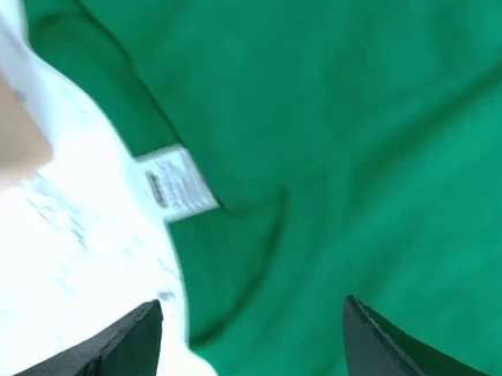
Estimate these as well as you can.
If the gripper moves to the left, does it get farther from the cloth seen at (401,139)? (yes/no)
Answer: yes
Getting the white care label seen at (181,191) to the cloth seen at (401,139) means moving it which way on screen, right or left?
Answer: right
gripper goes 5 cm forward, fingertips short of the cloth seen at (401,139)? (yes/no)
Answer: yes
